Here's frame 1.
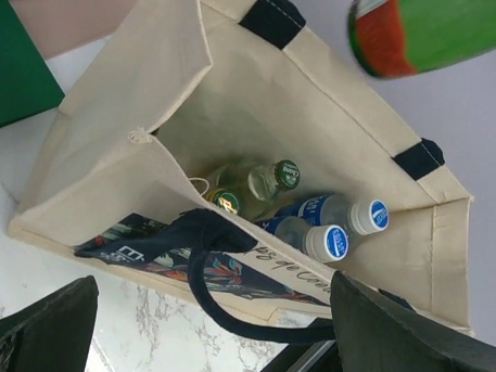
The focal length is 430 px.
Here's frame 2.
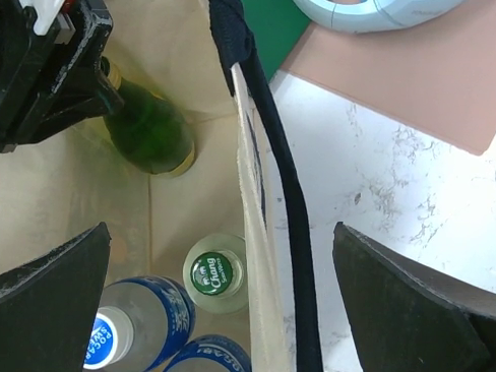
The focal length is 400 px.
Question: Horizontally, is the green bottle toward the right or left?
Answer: Left

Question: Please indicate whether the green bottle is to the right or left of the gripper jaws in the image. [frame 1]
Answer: Right

